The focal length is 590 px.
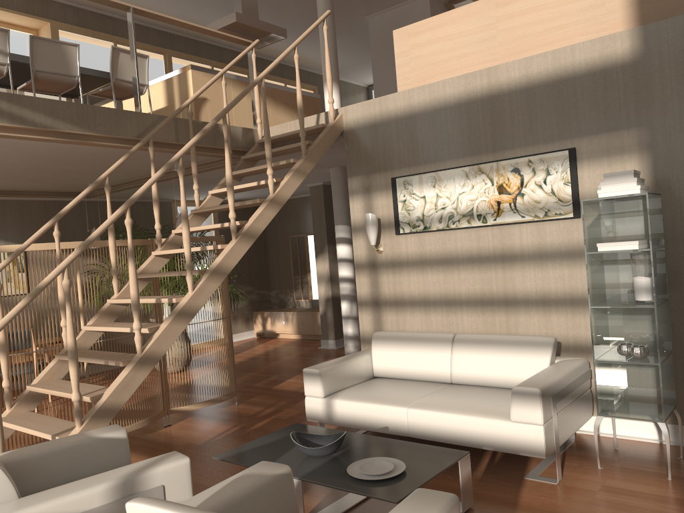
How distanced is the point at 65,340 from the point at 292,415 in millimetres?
1985

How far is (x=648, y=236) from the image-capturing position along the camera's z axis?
11.8ft

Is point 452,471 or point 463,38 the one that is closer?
point 452,471

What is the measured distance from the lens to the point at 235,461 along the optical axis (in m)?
3.28

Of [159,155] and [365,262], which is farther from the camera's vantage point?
[159,155]

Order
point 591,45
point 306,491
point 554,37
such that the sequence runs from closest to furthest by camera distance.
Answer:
point 306,491 → point 591,45 → point 554,37

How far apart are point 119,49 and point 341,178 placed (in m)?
2.76

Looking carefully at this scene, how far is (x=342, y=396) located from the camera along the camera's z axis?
4182mm

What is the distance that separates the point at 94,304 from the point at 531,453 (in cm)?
665

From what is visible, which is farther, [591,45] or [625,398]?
[591,45]

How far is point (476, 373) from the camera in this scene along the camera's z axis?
4.13 meters

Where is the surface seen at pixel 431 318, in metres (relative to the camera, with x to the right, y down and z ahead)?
(0.74, 0.51, 4.91)

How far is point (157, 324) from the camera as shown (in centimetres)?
397

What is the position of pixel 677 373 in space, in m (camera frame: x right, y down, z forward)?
(2.15, 0.75, 3.80)

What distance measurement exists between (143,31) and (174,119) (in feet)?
15.4

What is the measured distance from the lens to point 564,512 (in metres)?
3.00

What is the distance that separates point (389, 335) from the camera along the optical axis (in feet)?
15.3

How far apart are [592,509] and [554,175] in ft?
7.28

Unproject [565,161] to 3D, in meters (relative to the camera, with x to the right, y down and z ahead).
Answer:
(1.56, -0.66, 4.14)

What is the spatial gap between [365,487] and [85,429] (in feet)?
5.46

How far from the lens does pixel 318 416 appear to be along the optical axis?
4.25 m

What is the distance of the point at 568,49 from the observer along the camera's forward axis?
410cm

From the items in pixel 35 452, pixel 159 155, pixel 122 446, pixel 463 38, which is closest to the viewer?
pixel 35 452
